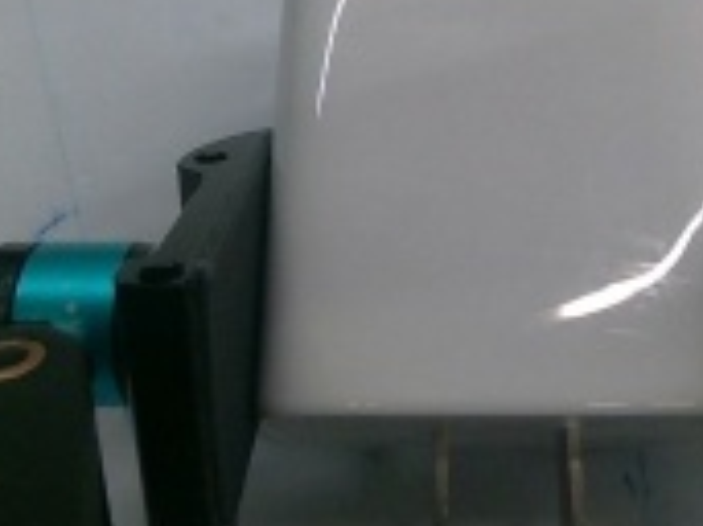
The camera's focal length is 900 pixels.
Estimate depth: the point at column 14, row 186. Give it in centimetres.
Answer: 12.1
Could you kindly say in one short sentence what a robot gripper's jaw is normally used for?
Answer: It is normally used for gripping and holding objects.
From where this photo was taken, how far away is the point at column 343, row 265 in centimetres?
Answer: 8.0
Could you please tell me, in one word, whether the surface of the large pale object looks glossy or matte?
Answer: Glossy
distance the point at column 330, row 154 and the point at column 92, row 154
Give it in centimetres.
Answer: 5.0
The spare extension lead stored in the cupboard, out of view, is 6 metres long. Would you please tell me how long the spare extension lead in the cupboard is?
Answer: The spare extension lead is 6 metres long.
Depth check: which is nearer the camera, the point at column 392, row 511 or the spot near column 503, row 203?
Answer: spot near column 503, row 203
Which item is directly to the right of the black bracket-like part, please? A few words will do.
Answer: A large, shiny grey-white object
